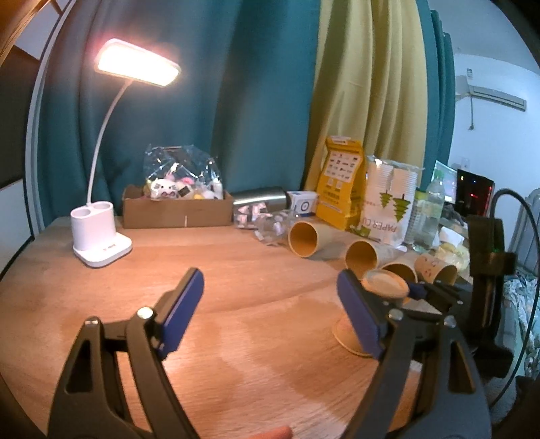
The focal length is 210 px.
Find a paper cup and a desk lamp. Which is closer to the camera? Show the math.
Paper cup: at (308, 238), depth ≈ 41.5 cm
Desk lamp: at (98, 244), depth ≈ 25.6 cm
Comparison: 25.6 < 41.5
Answer: desk lamp
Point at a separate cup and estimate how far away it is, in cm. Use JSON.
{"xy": [364, 255], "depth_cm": 35.9}
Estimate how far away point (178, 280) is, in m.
0.268
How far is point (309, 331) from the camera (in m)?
0.218
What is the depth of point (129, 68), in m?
0.168
